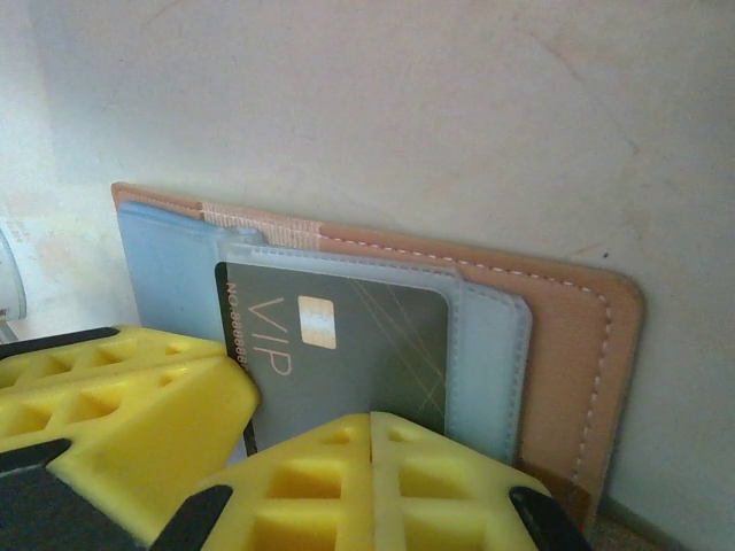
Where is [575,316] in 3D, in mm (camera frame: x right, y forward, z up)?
(32, 68, -6)

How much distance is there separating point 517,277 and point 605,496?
1.54 inches

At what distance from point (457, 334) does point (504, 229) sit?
0.02 metres

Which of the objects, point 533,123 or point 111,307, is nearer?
point 533,123

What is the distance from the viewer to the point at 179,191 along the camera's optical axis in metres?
0.14

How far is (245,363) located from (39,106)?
175mm

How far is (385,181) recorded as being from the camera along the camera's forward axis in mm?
86

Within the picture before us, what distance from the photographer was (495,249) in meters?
0.07

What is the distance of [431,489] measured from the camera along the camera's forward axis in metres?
0.07

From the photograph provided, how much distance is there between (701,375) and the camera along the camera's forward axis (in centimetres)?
6.0

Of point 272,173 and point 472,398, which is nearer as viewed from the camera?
point 472,398

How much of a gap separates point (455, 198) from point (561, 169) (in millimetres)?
18

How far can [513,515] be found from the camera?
5.7 centimetres

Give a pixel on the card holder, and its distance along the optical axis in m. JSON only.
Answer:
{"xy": [574, 344], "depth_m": 0.069}

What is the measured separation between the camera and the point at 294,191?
10.3cm

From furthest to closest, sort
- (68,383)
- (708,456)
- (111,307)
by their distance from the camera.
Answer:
(111,307) → (68,383) → (708,456)

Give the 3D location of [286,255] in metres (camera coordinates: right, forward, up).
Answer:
(-0.017, 0.096, 0.004)

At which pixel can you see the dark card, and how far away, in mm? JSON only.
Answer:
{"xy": [345, 344], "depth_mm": 92}

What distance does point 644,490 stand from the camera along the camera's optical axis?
69 millimetres
